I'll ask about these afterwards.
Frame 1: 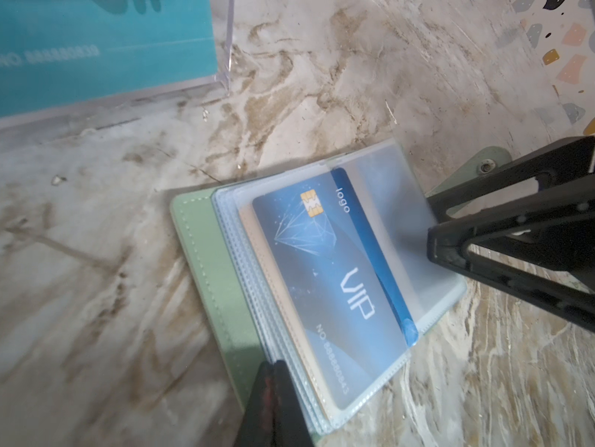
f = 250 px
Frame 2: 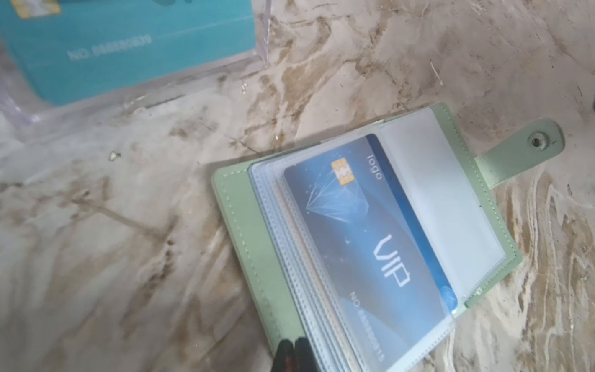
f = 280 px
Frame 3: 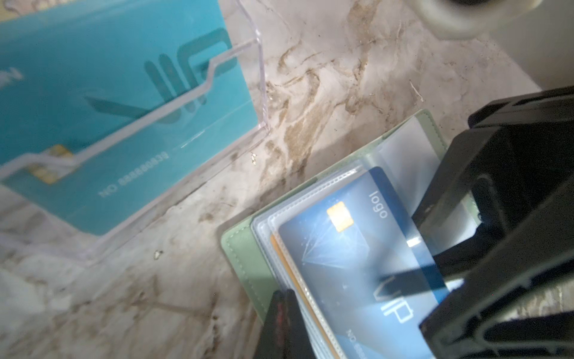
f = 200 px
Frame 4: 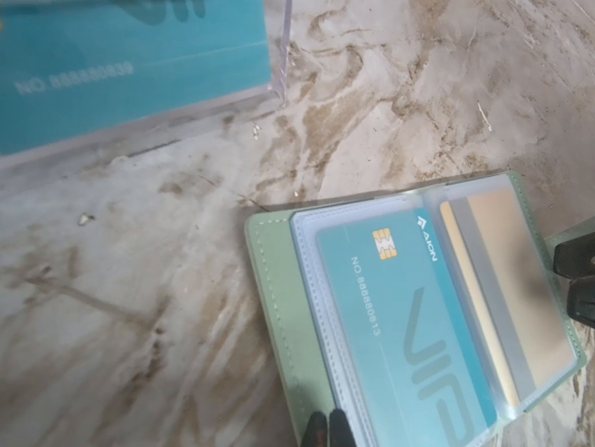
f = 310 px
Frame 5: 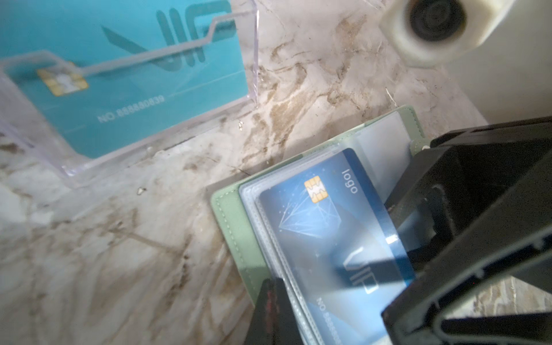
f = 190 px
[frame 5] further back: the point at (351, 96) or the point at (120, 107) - the point at (351, 96)
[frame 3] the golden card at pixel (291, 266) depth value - 3.6 in
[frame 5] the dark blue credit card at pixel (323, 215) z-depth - 3.8 in
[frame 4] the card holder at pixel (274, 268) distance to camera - 4.1 in
